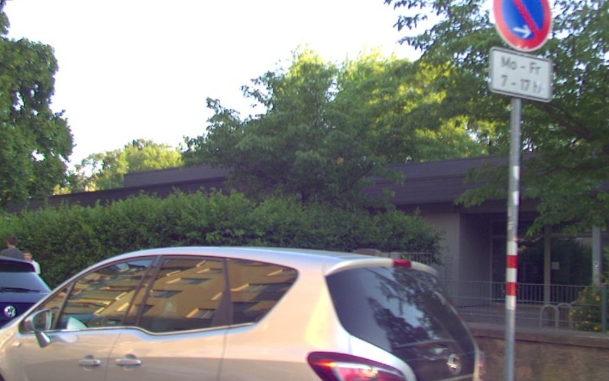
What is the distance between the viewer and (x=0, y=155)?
69.1ft

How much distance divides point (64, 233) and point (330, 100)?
639 centimetres

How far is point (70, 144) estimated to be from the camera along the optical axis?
26.5 metres

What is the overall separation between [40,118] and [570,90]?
2246 centimetres

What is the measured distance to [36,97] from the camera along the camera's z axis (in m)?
23.2

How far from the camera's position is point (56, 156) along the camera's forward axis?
2544cm

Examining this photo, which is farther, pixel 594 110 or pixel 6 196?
pixel 6 196

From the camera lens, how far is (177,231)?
11095mm

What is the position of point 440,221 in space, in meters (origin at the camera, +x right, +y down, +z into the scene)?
(4.04, 0.91, 19.11)

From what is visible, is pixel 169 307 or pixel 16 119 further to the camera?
pixel 16 119

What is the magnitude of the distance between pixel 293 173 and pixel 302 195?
39.6 inches

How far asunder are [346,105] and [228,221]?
14.6 feet

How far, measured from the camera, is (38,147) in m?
24.7

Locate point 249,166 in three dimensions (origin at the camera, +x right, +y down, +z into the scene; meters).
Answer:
(-1.25, -0.50, 14.46)

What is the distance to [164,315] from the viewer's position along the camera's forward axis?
5420mm

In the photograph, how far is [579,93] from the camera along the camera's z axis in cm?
1103

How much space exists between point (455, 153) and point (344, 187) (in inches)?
108

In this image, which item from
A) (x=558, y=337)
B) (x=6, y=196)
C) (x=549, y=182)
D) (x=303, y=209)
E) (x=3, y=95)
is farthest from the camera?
(x=6, y=196)

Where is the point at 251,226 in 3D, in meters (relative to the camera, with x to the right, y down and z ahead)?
(-0.91, 0.62, 10.97)

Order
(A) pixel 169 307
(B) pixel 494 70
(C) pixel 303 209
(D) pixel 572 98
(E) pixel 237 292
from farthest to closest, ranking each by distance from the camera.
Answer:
(C) pixel 303 209, (D) pixel 572 98, (A) pixel 169 307, (B) pixel 494 70, (E) pixel 237 292

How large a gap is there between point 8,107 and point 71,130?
705 cm

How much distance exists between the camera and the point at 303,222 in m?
11.7

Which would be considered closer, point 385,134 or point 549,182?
point 549,182
